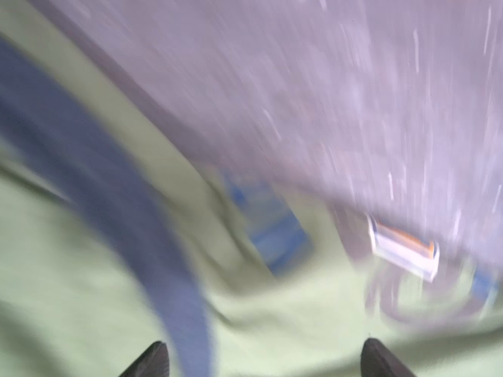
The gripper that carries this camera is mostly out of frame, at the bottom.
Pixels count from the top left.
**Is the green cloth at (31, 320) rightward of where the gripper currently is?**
no

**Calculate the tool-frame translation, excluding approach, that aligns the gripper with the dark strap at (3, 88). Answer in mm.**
116 mm to the left and 85 mm up

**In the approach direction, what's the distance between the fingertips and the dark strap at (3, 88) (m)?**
~0.065 m

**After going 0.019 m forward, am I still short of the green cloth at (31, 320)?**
yes

